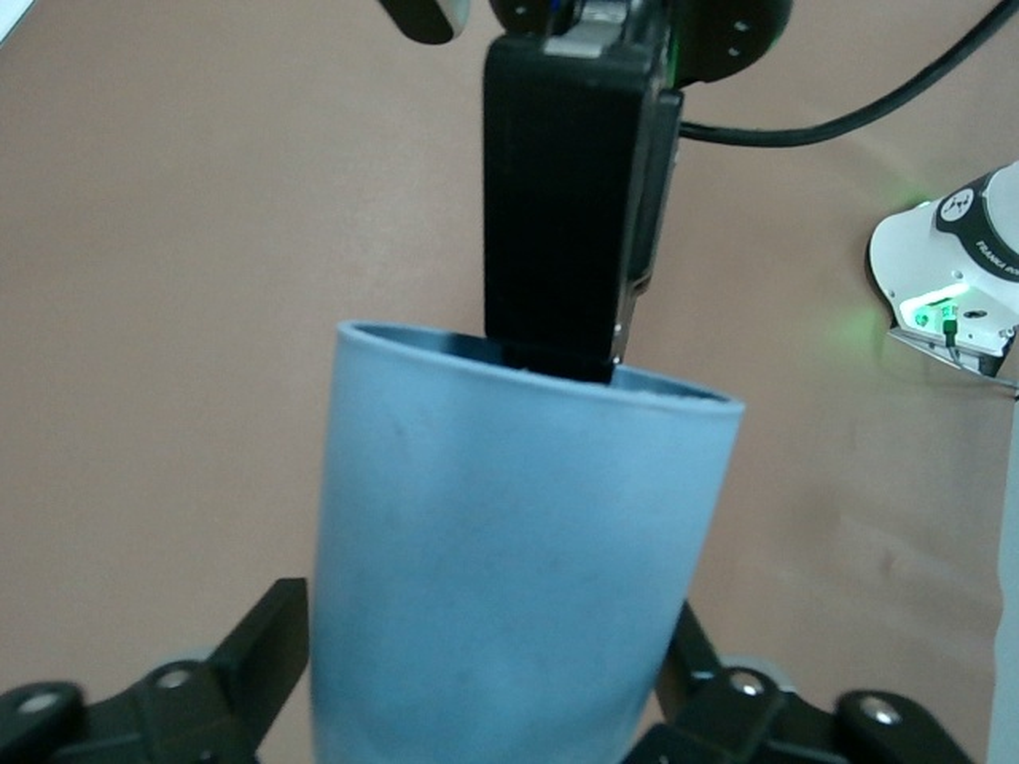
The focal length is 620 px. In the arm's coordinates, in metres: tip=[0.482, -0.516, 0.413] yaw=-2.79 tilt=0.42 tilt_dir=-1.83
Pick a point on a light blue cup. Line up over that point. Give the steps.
Light blue cup: at (510, 557)
Where the gripper would land: (475, 622)
Gap right in the picture ≈ -0.011 m, after correcting for the viewing angle (in raw pixels, the point is right of the landing spot)
Gap up in the picture ≈ 0.018 m
Picture right, in the arm's axes = (cos(yaw), sin(yaw)) = (cos(-2.79), sin(-2.79)) = (-0.939, -0.344)
Picture up, in the arm's axes = (-sin(yaw), cos(yaw)) = (0.344, -0.939)
Move = gap right * picture right + gap up * picture up = -0.011 * (-0.939, -0.344) + 0.018 * (0.344, -0.939) = (0.017, -0.013) m
New position = tip + move = (0.482, -0.516) + (0.017, -0.013) = (0.499, -0.529) m
Length of the move = sqrt(0.017^2 + (-0.013)^2) = 0.021 m
Lined up already (within 0.02 m)? 0.021 >= 0.02, so no
